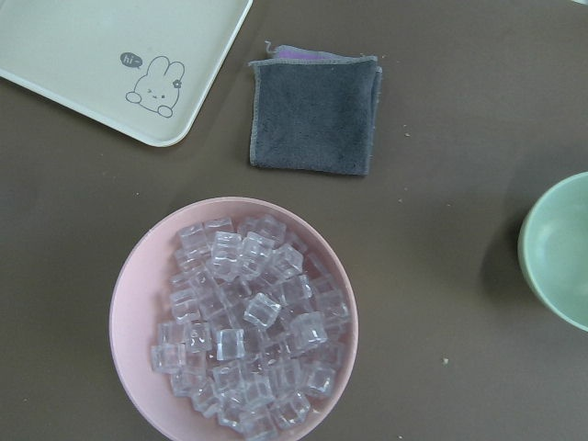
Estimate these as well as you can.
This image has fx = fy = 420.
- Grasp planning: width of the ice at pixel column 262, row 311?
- 0.027 meters.
